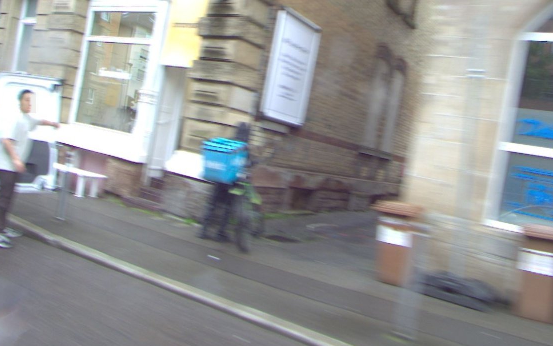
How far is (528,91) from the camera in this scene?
960cm

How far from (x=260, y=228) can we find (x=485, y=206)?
3.17m

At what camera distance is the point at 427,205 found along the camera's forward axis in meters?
6.04

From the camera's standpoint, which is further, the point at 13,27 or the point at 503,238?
the point at 13,27

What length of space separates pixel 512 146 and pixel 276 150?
4228 mm

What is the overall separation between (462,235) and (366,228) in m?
4.55

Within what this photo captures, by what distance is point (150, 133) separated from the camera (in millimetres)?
8995

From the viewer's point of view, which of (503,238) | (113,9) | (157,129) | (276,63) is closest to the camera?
(503,238)

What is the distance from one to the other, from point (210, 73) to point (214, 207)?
2.39m

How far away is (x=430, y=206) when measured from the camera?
5.99 meters

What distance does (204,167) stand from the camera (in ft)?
21.1

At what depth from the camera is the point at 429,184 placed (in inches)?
237

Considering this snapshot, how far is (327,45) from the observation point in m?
9.83

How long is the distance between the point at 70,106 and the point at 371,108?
6.86 m

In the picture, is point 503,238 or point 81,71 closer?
point 503,238

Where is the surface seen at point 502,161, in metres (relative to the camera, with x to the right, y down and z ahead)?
(2.69, -0.13, 5.81)

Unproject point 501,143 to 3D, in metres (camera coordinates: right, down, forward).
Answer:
(2.65, -0.33, 5.75)

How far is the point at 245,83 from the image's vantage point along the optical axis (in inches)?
309

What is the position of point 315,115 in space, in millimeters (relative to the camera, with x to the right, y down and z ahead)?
(792, -1121, 9892)

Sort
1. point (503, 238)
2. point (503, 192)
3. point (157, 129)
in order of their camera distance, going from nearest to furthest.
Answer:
point (503, 238)
point (503, 192)
point (157, 129)

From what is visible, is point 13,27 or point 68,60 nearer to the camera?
point 68,60

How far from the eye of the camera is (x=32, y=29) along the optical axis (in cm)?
1190

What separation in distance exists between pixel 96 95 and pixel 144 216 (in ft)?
13.4
